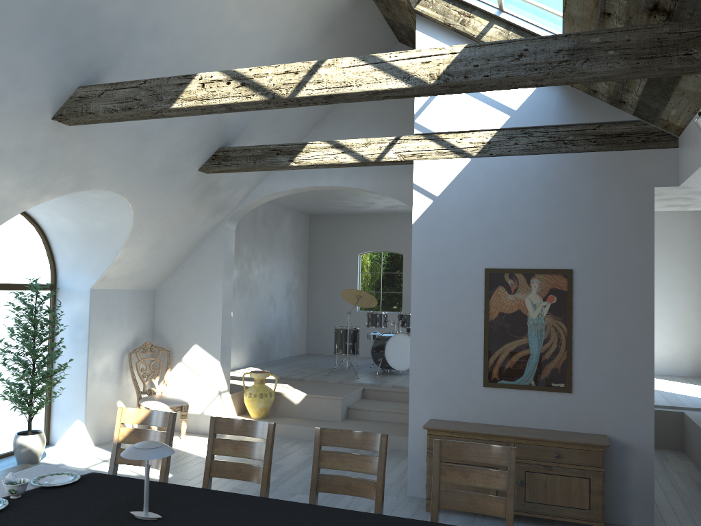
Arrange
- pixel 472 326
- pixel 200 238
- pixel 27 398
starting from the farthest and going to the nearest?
1. pixel 200 238
2. pixel 27 398
3. pixel 472 326

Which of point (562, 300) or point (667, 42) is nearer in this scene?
point (667, 42)

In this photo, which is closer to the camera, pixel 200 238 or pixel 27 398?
pixel 27 398

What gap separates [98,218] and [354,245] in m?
6.73

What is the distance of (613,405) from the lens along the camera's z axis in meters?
5.03

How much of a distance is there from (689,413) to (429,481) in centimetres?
407

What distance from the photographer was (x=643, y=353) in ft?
16.3

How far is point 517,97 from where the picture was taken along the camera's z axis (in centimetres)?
540

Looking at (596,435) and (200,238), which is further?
(200,238)

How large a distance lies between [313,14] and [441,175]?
6.31ft

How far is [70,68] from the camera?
4342 mm

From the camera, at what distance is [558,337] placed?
519 cm

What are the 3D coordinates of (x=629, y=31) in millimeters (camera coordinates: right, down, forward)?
(1518, -1257, 3303)

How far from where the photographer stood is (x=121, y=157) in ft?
18.0

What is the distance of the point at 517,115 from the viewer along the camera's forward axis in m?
5.40

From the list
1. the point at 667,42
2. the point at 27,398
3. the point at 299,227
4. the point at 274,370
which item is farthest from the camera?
the point at 299,227

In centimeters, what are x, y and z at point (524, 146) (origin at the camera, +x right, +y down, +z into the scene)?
(154, -103, 538)

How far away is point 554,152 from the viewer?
5.30 meters

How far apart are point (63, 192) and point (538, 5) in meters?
4.29

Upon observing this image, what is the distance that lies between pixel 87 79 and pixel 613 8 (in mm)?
3632

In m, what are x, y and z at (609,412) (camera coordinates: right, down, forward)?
(2.15, 1.24, 5.03)

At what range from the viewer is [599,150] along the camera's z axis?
17.0 ft

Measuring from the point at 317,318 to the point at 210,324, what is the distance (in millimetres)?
5198
